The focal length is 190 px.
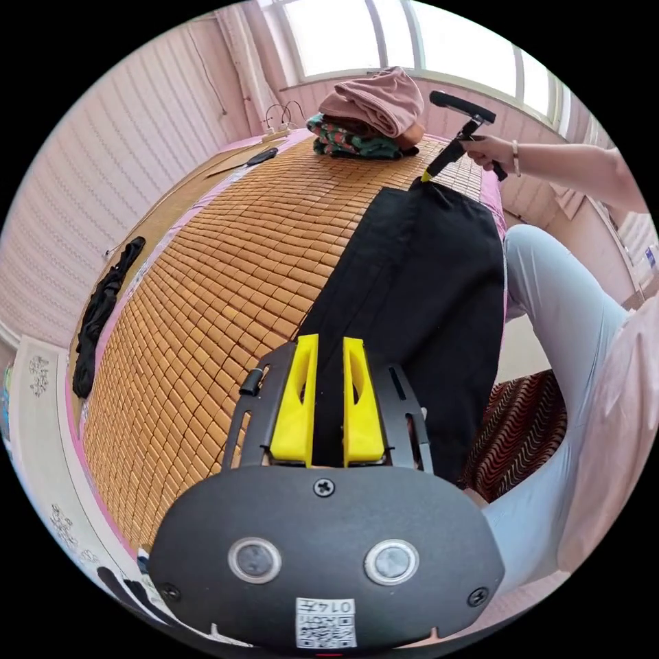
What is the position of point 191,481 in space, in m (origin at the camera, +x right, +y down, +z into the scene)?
(-0.247, 0.256, 0.228)

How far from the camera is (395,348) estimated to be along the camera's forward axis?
0.248 metres

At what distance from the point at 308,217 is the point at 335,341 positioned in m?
0.320

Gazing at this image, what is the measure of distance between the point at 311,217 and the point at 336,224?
0.076m

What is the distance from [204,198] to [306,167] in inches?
18.35

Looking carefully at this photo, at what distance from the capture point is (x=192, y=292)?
0.383 m

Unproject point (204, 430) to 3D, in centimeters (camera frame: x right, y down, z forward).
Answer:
(-21.1, 15.7, 25.9)

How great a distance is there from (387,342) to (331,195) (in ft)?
1.364

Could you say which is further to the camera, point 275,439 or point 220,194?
point 220,194

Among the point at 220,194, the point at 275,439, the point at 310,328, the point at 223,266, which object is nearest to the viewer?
the point at 275,439

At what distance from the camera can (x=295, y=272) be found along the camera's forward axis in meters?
0.349

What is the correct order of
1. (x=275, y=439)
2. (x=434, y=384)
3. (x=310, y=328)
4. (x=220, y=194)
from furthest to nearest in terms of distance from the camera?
(x=220, y=194)
(x=310, y=328)
(x=434, y=384)
(x=275, y=439)

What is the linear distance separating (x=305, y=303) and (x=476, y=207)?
0.466 metres

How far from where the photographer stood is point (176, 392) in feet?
0.967

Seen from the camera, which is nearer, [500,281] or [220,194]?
[500,281]

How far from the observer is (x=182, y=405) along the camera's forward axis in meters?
0.282

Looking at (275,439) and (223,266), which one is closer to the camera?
(275,439)

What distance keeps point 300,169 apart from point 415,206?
1.496ft

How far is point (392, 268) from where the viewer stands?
299 millimetres

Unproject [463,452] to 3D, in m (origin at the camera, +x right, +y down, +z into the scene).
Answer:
(0.168, 0.147, 0.186)

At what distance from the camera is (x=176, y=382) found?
0.991ft

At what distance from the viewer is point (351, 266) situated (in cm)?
32.3

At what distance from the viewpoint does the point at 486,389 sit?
20.9cm
